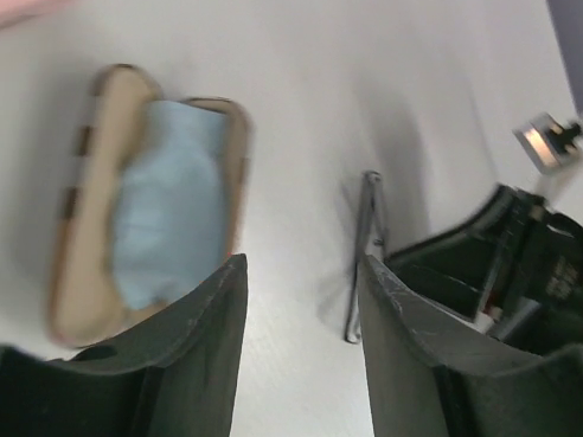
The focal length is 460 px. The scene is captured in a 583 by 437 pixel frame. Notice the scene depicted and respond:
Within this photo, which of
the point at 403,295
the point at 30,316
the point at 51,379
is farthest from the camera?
the point at 30,316

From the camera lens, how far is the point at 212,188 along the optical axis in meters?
0.312

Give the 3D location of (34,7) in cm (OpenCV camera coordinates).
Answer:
(-14.5, -11.9, 26.1)

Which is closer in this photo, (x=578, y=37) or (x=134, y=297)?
(x=134, y=297)

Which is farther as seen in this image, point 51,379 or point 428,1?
point 428,1

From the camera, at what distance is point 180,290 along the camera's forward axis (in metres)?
0.297

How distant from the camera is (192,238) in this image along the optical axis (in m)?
0.306

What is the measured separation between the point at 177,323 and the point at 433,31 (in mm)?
448

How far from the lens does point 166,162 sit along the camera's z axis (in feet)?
0.947

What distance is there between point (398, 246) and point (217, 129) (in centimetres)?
20.3

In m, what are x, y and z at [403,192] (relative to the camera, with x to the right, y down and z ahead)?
(0.103, -0.025, 0.426)

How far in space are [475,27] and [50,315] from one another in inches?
19.07

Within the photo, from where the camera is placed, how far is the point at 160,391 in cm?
6.4

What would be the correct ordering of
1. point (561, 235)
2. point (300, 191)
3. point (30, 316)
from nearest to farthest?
point (30, 316) → point (561, 235) → point (300, 191)

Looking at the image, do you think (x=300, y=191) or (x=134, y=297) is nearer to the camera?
(x=134, y=297)

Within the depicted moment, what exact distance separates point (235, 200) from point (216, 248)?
0.034m

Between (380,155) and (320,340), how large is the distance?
0.169 metres

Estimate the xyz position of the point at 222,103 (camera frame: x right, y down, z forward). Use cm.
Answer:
(-4.8, -7.9, 31.5)

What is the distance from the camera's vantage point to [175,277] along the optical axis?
29.7cm

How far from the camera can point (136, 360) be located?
69mm

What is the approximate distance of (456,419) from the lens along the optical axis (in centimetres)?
5.5

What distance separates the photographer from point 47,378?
0.140 feet

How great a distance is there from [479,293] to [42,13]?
1.073 ft
